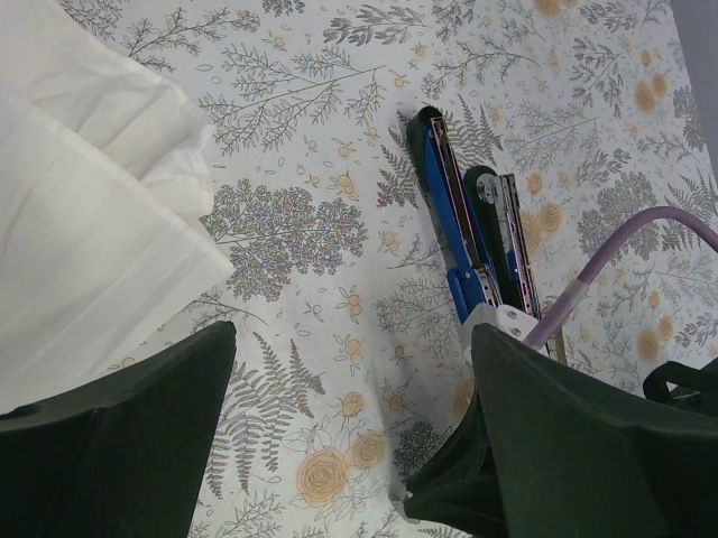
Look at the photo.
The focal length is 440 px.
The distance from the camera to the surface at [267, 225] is 32.1 cm.
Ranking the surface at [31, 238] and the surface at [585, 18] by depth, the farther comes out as the surface at [585, 18].
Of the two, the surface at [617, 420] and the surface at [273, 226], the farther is the surface at [273, 226].
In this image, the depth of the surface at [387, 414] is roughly 35.1 cm.
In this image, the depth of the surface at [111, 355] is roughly 25.0 cm.
